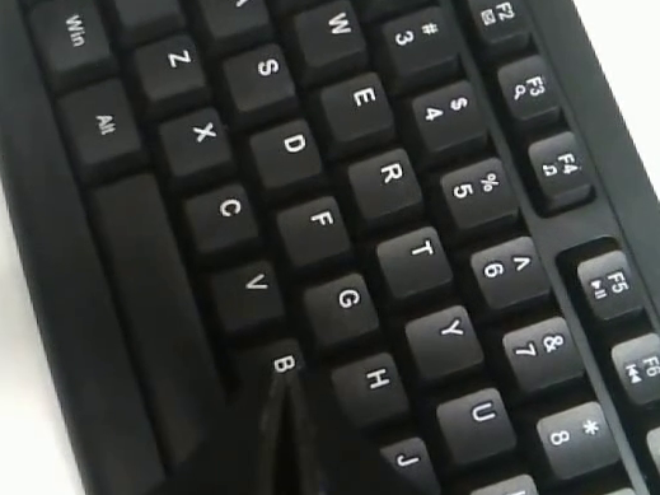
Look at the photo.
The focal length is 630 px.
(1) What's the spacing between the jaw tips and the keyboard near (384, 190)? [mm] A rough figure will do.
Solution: Close to 61 mm.
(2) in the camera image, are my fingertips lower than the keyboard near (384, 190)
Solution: Yes.
